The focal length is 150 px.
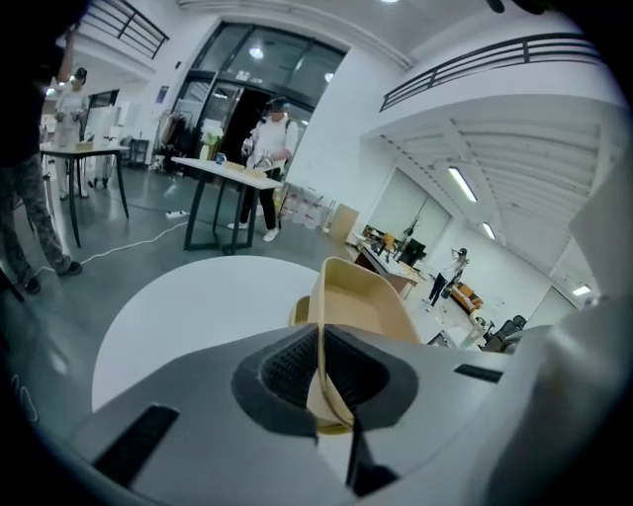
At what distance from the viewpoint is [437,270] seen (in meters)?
4.820

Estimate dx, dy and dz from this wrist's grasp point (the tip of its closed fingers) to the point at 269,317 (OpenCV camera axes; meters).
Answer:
(-0.092, 0.062, 0.127)

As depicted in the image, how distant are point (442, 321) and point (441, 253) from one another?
3341mm

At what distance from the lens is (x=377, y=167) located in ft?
10.758

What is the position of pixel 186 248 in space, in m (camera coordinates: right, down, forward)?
(-1.120, -0.021, 1.024)

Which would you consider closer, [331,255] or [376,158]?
[331,255]

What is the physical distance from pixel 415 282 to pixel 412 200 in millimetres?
2694

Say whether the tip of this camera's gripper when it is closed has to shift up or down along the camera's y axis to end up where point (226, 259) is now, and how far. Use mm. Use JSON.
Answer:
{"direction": "up", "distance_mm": 35}

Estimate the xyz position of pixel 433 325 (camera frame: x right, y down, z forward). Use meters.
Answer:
(2.142, 1.394, 2.202)

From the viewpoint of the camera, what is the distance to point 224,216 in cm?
186.9

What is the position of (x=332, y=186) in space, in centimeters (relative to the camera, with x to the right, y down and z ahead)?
(33.1, -151.1, 330.4)

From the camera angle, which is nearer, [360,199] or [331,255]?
[331,255]

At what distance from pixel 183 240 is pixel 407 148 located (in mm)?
4356

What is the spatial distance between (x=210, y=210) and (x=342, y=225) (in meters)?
2.938

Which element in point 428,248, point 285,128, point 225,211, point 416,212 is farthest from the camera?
point 428,248

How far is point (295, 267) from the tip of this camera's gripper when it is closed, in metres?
0.287

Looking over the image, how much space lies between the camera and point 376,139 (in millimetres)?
2929

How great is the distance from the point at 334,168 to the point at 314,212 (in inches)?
46.60

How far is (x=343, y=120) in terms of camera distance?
103.30 inches

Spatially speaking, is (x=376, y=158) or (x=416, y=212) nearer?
(x=376, y=158)

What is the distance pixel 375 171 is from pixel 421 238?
9.658ft

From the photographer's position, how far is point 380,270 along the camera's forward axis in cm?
147.3

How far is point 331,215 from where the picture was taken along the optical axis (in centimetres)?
368.2

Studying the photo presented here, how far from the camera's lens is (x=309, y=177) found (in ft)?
10.197

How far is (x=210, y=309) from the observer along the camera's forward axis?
7.50 inches

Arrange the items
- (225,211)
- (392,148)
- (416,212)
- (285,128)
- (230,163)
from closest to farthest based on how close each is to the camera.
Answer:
(230,163), (285,128), (225,211), (392,148), (416,212)

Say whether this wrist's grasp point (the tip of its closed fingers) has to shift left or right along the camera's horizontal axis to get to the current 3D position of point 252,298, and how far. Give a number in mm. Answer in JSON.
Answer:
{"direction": "left", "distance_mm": 127}
